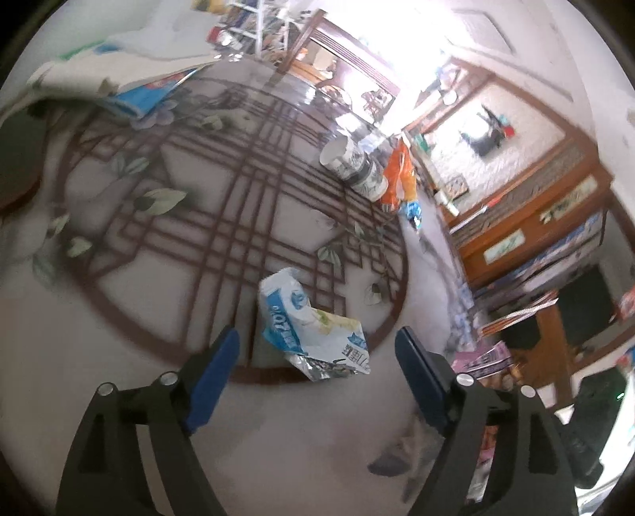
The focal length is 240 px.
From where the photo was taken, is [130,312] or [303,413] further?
[303,413]

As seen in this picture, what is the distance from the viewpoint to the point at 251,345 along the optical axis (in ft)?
0.47

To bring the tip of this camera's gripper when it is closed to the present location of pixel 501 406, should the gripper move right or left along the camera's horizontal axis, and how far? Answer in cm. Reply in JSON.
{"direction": "right", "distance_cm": 6.2}

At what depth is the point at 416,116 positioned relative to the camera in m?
3.58

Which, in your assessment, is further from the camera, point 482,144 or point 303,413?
point 482,144

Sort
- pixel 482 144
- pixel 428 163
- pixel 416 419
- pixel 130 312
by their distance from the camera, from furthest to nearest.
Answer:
pixel 428 163 → pixel 482 144 → pixel 416 419 → pixel 130 312

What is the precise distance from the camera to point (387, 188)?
0.31 metres

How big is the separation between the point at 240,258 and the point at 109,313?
100 mm

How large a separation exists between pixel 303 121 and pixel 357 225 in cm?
21.3

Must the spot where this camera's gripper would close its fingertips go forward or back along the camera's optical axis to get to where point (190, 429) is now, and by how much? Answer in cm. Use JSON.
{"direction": "back", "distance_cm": 7.7}

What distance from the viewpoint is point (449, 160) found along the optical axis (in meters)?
2.78

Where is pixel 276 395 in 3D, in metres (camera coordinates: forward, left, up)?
(0.137, 0.026, -0.080)

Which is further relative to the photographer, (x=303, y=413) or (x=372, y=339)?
(x=372, y=339)

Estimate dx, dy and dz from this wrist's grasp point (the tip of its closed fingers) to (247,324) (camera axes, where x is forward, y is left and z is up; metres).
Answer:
(0.019, 0.045, -0.002)

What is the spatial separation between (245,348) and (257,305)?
0.104ft

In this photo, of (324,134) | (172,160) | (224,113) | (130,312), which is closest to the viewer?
(130,312)

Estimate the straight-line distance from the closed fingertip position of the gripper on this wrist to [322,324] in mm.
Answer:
11

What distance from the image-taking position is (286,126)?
30.6cm

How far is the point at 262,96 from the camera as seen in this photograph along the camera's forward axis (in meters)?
0.32

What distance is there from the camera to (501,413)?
0.175ft

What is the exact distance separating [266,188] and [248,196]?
0.03 m

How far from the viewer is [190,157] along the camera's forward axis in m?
0.18

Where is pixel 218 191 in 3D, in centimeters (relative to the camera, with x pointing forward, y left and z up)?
(18.4, 8.3, 6.2)

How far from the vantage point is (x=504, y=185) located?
6.277 ft

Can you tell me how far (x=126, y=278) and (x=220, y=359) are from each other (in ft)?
0.28

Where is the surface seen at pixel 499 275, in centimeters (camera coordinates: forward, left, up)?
(196.4, -182.0, -8.0)

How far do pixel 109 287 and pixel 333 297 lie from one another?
16.8 centimetres
